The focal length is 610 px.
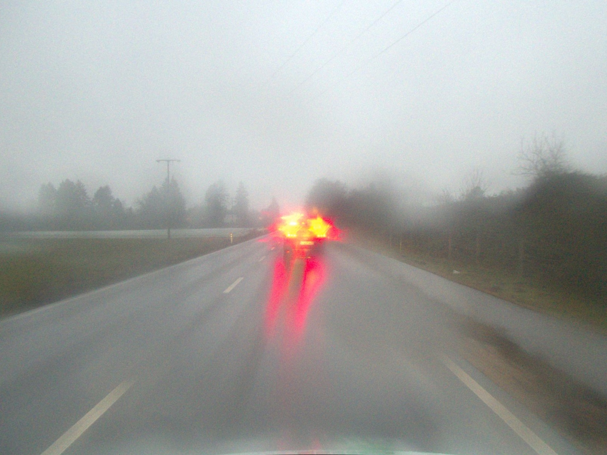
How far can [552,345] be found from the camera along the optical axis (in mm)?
9090

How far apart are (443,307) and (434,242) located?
24096 mm

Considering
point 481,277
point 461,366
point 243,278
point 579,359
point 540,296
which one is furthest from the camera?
point 481,277

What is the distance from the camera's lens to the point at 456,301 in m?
14.6

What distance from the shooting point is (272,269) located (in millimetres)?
22072

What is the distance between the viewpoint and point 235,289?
1511 cm

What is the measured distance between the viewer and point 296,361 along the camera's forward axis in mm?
6927

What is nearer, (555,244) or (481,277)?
(555,244)

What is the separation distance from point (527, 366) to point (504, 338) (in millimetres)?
1364

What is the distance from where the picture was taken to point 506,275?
20.6m

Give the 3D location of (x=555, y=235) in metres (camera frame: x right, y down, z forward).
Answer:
(8.02, 0.24, 19.33)

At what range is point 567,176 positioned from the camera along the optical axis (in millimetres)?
41532

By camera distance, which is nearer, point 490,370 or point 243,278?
point 490,370

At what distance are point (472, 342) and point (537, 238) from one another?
12938 mm

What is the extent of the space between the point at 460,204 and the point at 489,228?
31567mm

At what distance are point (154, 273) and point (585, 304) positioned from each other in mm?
14280

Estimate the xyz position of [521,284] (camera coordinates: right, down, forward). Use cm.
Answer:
(693, 175, 1936)

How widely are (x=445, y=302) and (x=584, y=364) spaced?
5149 millimetres

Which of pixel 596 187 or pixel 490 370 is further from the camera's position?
pixel 596 187

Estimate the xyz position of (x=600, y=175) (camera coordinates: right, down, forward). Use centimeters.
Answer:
(1927, -322, 3935)

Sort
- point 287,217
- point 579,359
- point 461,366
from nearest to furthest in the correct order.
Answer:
1. point 461,366
2. point 579,359
3. point 287,217

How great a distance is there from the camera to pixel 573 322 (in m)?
11.7

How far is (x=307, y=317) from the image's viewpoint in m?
22.1
